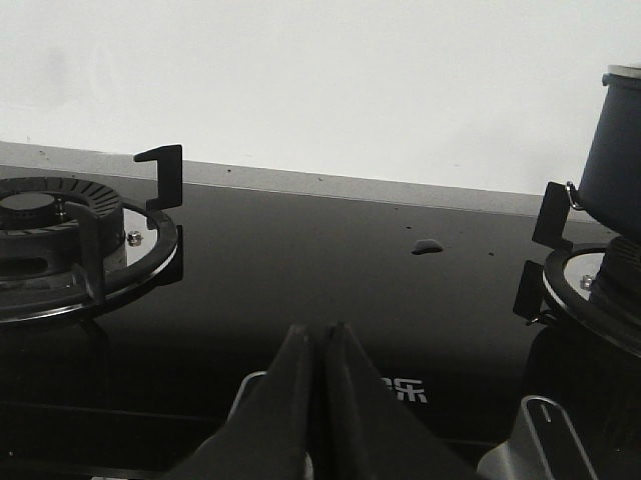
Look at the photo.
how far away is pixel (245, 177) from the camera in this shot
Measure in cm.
52.7 cm
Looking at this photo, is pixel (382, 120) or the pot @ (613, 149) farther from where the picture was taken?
pixel (382, 120)
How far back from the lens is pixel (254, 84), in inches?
20.9 in
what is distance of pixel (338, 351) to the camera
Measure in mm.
97 mm
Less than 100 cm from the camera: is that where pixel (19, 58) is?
yes
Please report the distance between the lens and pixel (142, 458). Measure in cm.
18.9 cm
